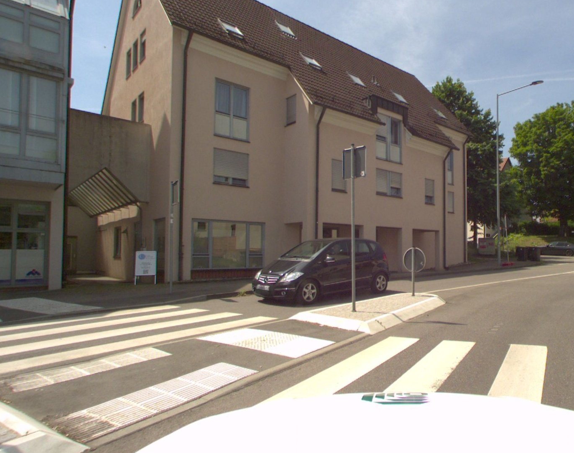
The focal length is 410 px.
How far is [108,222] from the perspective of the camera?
23313 millimetres

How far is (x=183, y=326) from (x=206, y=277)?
8.81 meters

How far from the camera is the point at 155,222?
17372 millimetres

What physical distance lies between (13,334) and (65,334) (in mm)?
825

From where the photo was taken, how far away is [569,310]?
722cm

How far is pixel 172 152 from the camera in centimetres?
1605

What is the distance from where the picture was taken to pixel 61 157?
1294cm

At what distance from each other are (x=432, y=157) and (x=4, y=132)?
56.3ft

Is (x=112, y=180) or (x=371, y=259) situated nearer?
(x=371, y=259)

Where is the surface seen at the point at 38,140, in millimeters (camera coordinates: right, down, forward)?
(-6262, -2228, 12853)

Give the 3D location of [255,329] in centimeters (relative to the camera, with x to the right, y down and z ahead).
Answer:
(-44, 167, 695)

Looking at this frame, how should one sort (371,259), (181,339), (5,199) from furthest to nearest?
(5,199) → (371,259) → (181,339)

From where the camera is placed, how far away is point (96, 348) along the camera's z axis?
6441 mm

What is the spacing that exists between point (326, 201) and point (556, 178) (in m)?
36.3

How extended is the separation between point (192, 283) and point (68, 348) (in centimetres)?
883

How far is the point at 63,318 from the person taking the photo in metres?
9.15

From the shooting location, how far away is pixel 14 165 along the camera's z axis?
491 inches

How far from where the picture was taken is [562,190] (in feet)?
133

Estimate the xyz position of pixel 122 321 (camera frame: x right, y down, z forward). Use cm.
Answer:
(-289, 176, 852)

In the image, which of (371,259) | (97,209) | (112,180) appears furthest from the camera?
(97,209)

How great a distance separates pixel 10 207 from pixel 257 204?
7.45 meters

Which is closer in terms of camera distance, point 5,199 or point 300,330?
point 300,330

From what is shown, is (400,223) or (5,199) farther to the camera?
(400,223)
